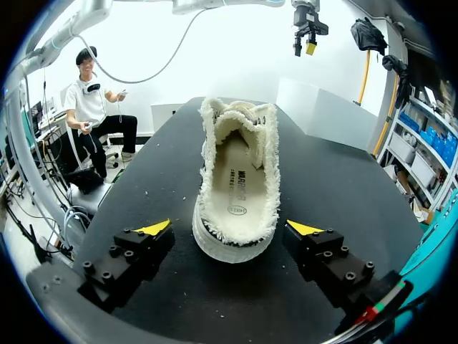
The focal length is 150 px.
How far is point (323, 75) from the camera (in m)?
1.20
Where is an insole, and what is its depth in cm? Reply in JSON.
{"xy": [239, 188], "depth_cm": 16.0}
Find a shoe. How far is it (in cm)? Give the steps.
Pixel: (234, 218)
Edge pixels: (202, 179), (279, 184)
Apparent size = sqrt((279 - 202)^2 + (184 - 179)^2) = 77 px
Actual size ≈ 6.6 cm
Depth = focal length * actual size / apparent size = 150 * 6.6 / 77 = 12.9 cm
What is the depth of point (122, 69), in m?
1.13
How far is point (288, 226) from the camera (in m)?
0.10
